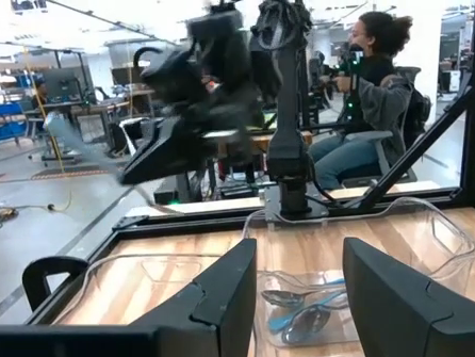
To point the jaws dead-on at the teal handle near (277, 323), how much should they move horizontally and vertically in the gripper frame?
Options: left 0 inches / up 10 inches | left 0 inches / down 10 inches
left 0 inches / down 10 inches

The teal handle near (277, 323): still ahead of the fingertips after they advance 4 inches in the direction they face?
Options: Yes | No
Yes

